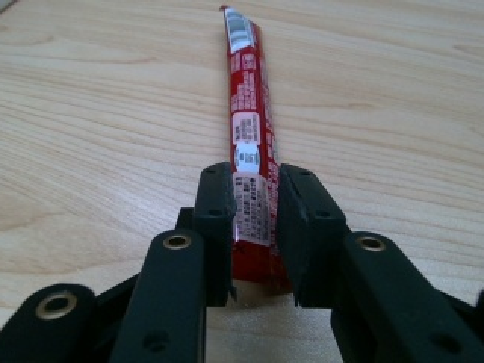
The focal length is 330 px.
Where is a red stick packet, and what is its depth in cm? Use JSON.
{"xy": [257, 268], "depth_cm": 9.2}
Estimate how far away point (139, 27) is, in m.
0.192
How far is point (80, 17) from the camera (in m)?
0.199
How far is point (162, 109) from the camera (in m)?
0.157
